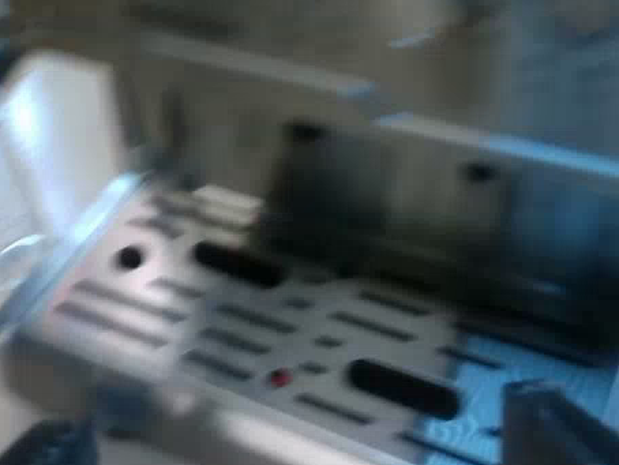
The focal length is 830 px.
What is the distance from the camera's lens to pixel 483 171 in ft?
1.206

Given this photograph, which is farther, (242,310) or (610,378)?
(242,310)

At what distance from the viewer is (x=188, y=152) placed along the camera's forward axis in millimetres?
452

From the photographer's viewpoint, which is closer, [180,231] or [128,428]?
[128,428]

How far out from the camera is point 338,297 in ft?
1.346

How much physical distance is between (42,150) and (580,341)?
402 millimetres

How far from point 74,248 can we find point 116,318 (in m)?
0.060

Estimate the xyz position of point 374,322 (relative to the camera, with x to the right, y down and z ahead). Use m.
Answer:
(0.031, 0.043, 0.398)

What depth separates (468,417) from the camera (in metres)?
0.357

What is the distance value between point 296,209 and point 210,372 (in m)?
0.104

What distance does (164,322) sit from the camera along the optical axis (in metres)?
0.411

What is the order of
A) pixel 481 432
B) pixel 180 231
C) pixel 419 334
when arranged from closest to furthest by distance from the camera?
pixel 481 432, pixel 419 334, pixel 180 231

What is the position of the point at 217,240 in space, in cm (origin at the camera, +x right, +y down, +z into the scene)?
(-4.9, 0.4, 44.5)

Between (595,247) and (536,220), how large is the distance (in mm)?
27

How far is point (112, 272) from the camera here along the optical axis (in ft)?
1.435

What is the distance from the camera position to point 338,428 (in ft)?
1.184

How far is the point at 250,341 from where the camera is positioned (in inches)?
15.67

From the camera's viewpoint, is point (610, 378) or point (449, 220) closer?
point (610, 378)

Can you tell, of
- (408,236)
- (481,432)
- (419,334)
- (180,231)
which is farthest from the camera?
(180,231)

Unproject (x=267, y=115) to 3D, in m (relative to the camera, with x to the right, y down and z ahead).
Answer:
(-0.020, -0.057, 0.406)

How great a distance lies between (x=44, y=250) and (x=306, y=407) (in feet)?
0.741

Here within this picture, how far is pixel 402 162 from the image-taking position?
0.385 m

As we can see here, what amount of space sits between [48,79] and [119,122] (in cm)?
22.9
